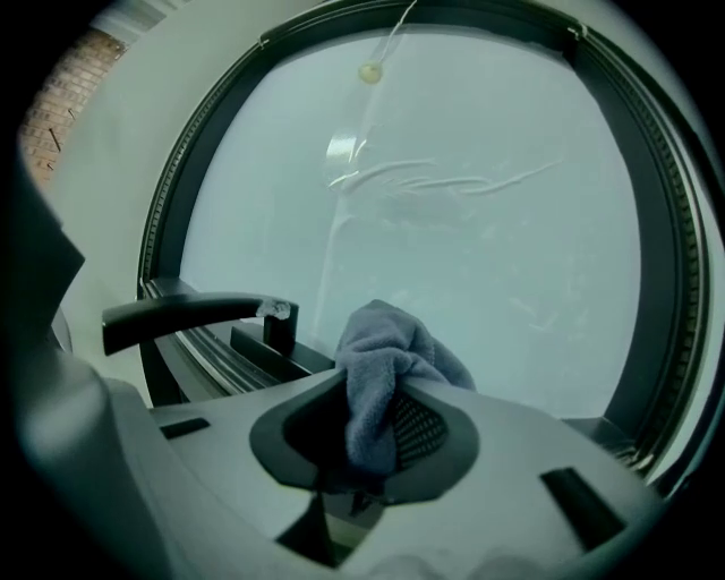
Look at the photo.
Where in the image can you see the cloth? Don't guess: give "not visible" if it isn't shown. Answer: column 380, row 364
